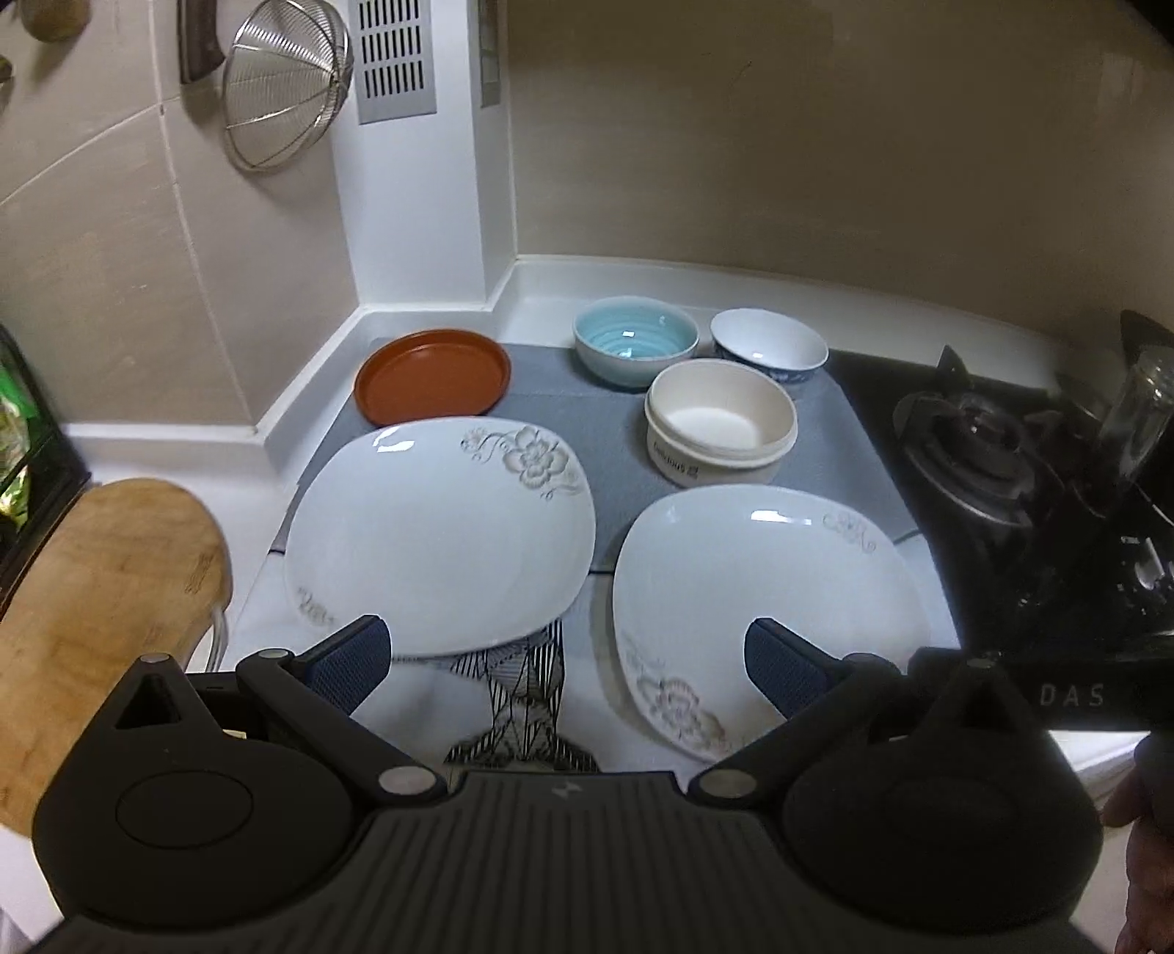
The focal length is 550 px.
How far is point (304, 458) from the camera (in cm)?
45.1
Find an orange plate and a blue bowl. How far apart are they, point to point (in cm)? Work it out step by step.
Orange plate: at (446, 372), depth ≈ 52.9 cm
Blue bowl: at (625, 339), depth ≈ 56.8 cm
Difference across the image ≈ 18.9 cm
Depth difference = 56.8 - 52.9 = 3.9 cm
Total distance = sqrt(difference across the image^2 + depth difference^2) = sqrt(18.9^2 + 3.9^2) = 19.3 cm
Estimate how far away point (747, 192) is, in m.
0.587
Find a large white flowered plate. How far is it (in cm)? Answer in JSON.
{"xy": [450, 528], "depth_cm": 38.3}
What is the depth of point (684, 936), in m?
0.036
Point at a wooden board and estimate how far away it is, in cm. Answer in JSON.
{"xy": [132, 574], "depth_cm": 32.8}
